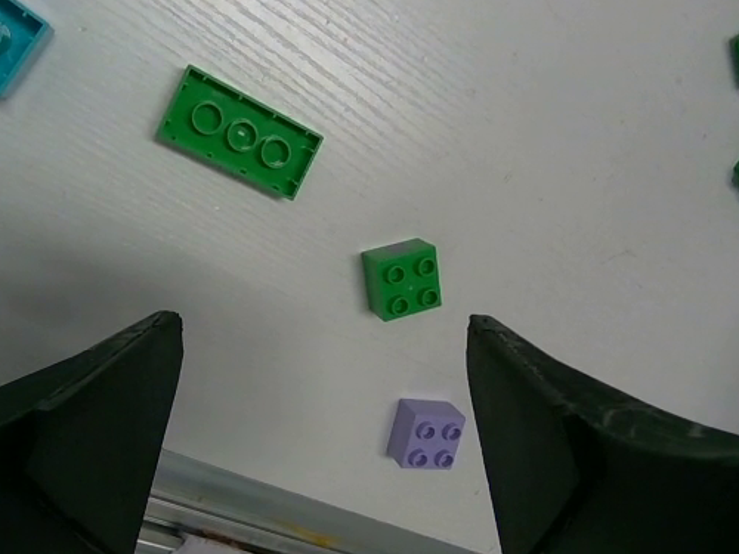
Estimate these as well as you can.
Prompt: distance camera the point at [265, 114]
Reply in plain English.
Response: The point at [265, 114] lies at roughly 244 mm from the camera.

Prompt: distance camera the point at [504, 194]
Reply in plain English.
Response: The point at [504, 194] lies at roughly 310 mm from the camera.

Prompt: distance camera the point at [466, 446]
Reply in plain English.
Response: The point at [466, 446] lies at roughly 346 mm from the camera.

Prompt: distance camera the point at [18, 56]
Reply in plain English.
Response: The point at [18, 56] lies at roughly 204 mm from the camera.

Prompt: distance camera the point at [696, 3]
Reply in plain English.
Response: The point at [696, 3] lies at roughly 324 mm from the camera.

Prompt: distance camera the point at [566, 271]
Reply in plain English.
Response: The point at [566, 271] lies at roughly 339 mm from the camera.

